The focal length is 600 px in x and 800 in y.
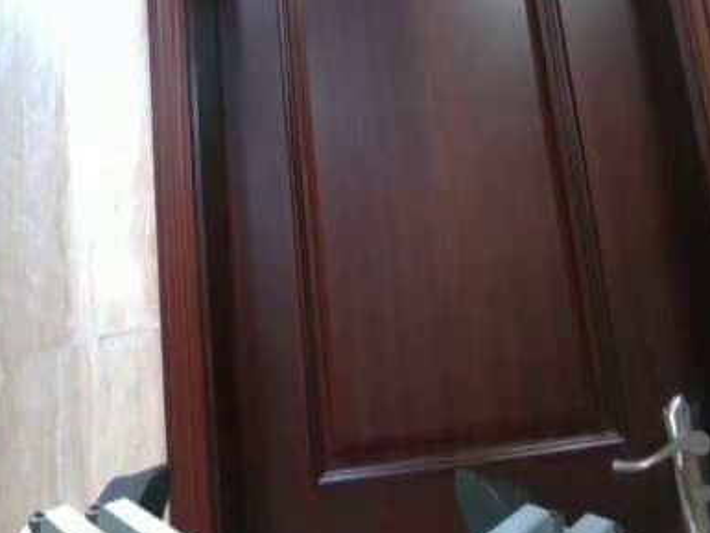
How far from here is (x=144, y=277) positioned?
3.097ft

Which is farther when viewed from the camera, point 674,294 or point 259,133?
point 259,133

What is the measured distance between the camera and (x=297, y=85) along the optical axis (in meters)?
1.055

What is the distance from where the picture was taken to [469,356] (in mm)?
937

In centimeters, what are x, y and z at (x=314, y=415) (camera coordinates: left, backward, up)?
(6.8, -95.6, -17.9)

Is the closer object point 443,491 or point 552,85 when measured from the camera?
point 443,491

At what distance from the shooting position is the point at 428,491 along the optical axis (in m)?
0.912

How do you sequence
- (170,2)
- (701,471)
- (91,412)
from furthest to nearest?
(170,2) > (91,412) > (701,471)

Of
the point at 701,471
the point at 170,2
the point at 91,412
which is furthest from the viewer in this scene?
the point at 170,2

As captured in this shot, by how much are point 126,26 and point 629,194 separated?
851 millimetres

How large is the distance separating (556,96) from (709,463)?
1.459 feet

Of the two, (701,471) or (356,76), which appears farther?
(356,76)

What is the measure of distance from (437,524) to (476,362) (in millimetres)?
191

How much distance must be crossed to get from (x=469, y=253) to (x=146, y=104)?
1.869 feet

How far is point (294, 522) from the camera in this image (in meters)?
0.933

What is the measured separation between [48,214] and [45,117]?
0.144 m

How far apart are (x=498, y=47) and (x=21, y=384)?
0.893 meters

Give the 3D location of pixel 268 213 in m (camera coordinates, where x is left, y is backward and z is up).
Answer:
(0.152, -1.026, 0.069)

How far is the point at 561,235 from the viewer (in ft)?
3.091

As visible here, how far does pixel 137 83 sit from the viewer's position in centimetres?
101.2

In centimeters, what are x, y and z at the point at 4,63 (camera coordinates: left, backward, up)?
(66.3, -106.7, 28.9)

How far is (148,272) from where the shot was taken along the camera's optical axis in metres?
0.945

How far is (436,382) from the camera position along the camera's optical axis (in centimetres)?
93.8
